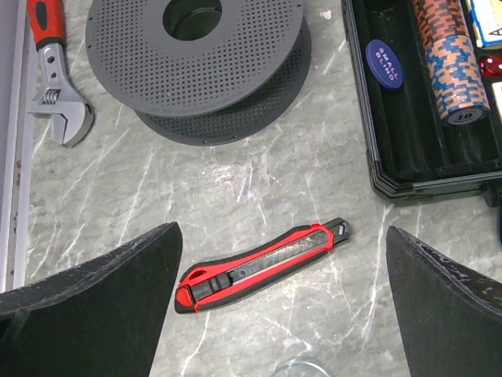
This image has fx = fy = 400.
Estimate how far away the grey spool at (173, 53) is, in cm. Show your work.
Actual size ≈ 20.2 cm
Endpoints: (87, 53), (309, 53)
Size in pixels = 309 - 87 = 222 px
Distance = focal length · actual size / size in pixels = 400 · 20.2 / 222 = 36.4 cm
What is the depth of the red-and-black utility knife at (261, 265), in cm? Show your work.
Actual size ≈ 3.2 cm
Endpoints: (255, 248), (268, 284)
Size in pixels = √((268 - 255)² + (284 - 248)²) = 38 px
Distance = focal length · actual size / size in pixels = 400 · 3.2 / 38 = 33.7 cm
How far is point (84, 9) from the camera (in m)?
0.451
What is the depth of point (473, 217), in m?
0.337
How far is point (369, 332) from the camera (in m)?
0.323
